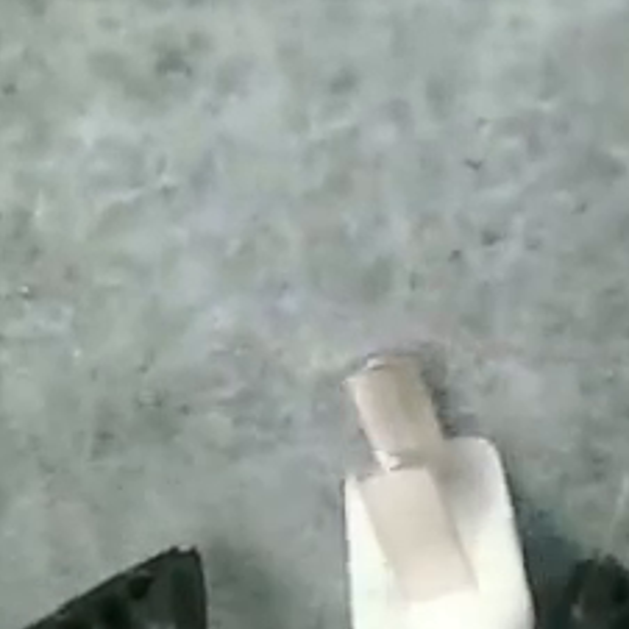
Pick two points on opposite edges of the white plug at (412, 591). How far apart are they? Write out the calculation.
Physical span ≈ 1.7 cm
Edge pixels: (351, 601), (525, 575)
Span in the image = √((525 − 351)² + (601 − 575)²) = 176 px
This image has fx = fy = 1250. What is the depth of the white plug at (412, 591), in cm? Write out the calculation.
Depth = focal length × physical span / span in the image = 1250 × 1.7 / 176 = 12.1 cm
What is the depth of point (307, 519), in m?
0.126
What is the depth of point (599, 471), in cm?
12.4
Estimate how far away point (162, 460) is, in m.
0.123
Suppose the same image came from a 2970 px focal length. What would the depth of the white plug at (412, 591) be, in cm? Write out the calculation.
Depth = focal length × physical span / span in the image = 2970 × 1.7 / 176 = 28.7 cm
